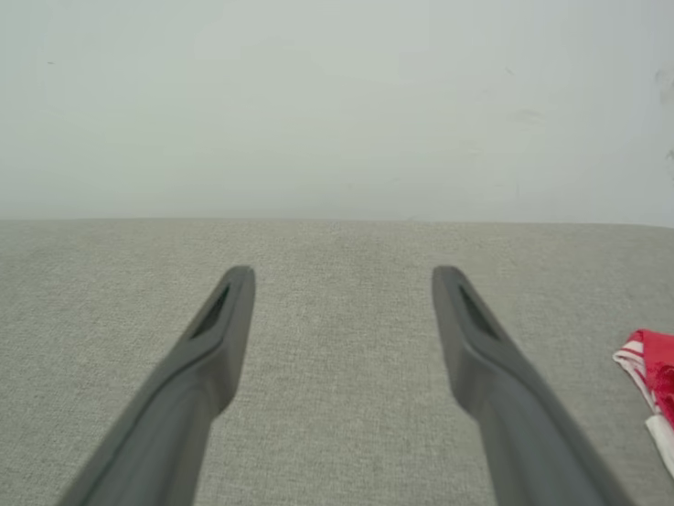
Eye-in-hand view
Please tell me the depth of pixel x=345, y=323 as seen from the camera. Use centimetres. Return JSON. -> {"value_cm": 32.5}
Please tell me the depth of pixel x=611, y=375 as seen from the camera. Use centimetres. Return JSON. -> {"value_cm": 27.3}
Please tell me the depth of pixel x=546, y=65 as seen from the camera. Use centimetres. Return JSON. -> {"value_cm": 53.3}
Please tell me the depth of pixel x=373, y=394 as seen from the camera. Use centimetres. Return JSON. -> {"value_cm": 26.8}
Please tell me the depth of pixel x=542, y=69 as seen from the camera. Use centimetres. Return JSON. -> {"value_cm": 53.7}
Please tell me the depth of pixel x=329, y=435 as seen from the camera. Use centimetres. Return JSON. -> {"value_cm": 24.6}
